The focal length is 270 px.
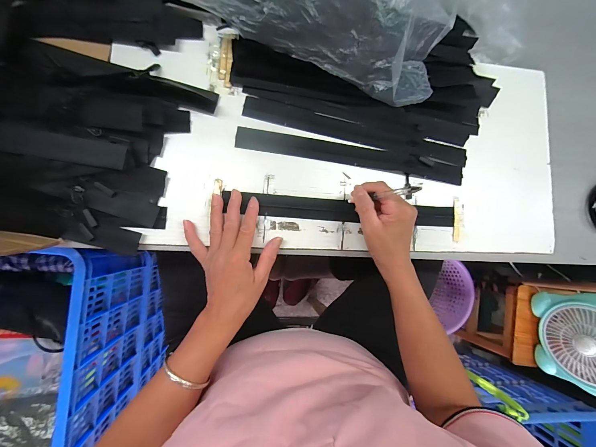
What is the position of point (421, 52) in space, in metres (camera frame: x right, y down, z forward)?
(0.177, -0.245, 0.391)

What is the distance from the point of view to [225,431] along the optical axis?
0.740 ft

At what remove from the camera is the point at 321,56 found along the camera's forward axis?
1.206 feet

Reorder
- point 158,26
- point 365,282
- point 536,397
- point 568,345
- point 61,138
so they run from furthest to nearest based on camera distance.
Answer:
point 536,397 > point 568,345 > point 365,282 > point 158,26 > point 61,138

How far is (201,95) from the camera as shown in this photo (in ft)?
1.241

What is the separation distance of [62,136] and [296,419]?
0.414 meters

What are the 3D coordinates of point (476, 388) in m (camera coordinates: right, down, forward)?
(0.530, 0.488, 0.807)

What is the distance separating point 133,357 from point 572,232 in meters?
1.022

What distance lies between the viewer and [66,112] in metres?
0.323

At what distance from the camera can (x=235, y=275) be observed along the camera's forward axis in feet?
1.118

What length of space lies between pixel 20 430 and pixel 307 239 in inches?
27.30

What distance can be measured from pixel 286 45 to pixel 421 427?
436 millimetres

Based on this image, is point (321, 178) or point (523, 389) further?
point (523, 389)

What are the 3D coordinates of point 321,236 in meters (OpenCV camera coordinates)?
(0.034, 0.020, 0.397)

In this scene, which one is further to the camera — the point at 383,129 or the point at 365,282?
the point at 365,282

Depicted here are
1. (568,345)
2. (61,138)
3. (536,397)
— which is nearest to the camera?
(61,138)

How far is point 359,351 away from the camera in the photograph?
1.465 feet

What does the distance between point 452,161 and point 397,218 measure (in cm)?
17.6

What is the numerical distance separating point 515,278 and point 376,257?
73.5 centimetres

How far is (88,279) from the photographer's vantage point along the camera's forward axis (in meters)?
0.498

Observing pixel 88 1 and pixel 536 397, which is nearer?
pixel 88 1

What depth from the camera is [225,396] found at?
0.267 metres

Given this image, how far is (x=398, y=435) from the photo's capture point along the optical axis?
21.5 cm
